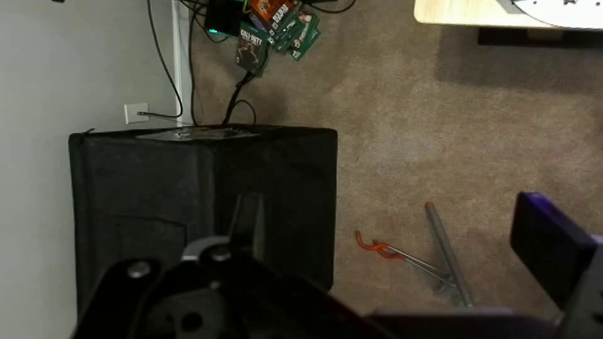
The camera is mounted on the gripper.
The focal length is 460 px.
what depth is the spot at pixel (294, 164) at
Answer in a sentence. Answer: The z-distance from the camera to the spot at pixel (294, 164) is 4.5 ft.
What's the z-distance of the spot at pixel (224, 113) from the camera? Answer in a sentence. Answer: The distance between the lens and the spot at pixel (224, 113) is 6.2 ft.
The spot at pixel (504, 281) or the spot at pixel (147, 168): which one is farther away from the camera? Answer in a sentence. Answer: Of the spot at pixel (504, 281) and the spot at pixel (147, 168), the camera is farther from the spot at pixel (504, 281).
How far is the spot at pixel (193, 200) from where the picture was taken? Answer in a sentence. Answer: The estimated depth of the spot at pixel (193, 200) from the camera is 3.5 ft.
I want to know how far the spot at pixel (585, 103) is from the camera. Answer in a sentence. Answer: The range from the camera to the spot at pixel (585, 103) is 4.4 ft.
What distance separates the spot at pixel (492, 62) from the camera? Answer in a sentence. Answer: In camera coordinates, the spot at pixel (492, 62) has a depth of 4.7 ft.
